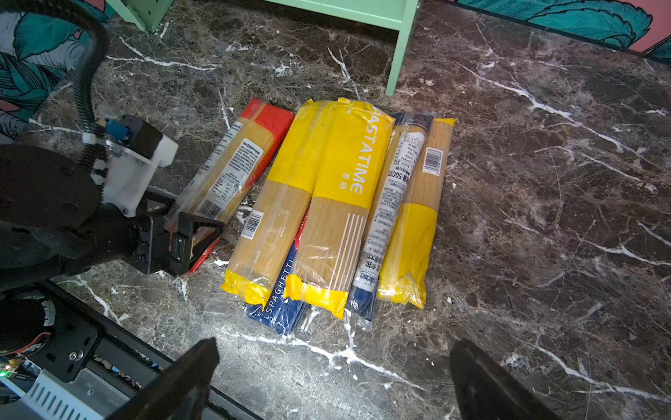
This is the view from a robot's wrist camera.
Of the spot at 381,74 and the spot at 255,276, the spot at 381,74 is lower.
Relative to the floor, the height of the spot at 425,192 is 34 mm.
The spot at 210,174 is 37 mm above the floor.
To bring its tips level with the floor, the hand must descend 243 mm.
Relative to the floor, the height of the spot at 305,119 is 35 mm.
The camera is 346 mm above the floor.
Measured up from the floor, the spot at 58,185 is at 204 mm.
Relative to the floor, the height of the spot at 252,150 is 33 mm.
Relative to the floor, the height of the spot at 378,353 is 0 mm.
